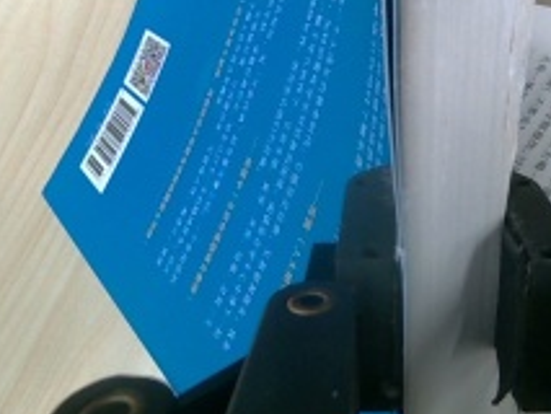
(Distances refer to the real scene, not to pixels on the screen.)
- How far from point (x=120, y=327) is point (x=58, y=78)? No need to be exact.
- 13 cm
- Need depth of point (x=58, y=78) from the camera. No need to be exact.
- 31 cm
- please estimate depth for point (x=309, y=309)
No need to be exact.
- 7 cm
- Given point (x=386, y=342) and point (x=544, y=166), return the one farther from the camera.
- Point (x=544, y=166)
